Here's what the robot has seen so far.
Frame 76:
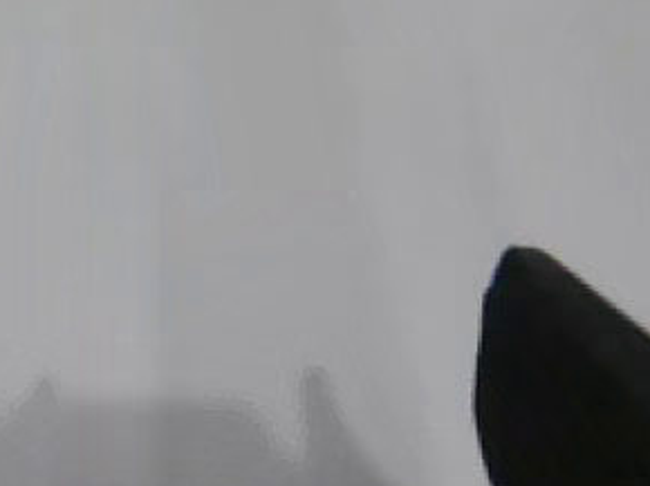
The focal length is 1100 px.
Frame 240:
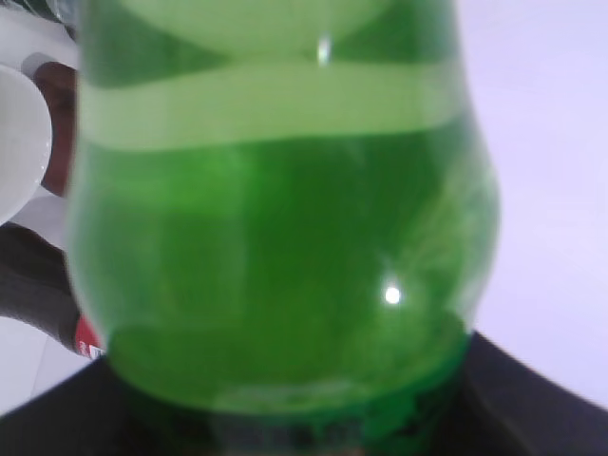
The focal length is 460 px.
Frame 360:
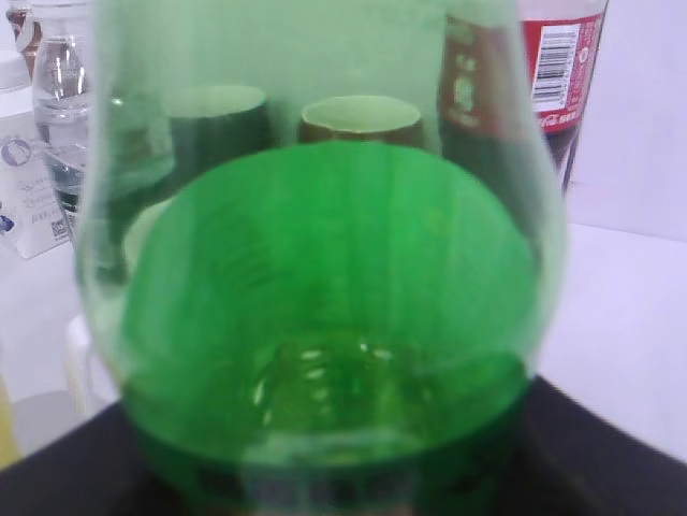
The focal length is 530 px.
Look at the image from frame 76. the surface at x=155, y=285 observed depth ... 30.6 cm
